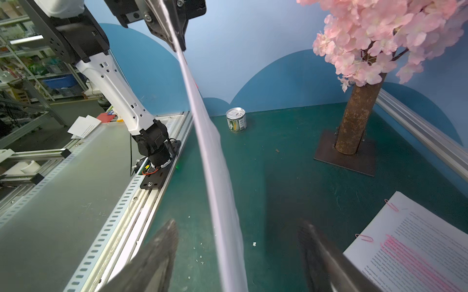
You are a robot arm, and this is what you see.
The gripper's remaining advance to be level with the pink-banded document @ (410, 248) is 13.0 centimetres.
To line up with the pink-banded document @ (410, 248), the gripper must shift right.
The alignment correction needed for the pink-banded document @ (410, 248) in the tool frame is 33.2 centimetres to the right and 22.9 centimetres down.
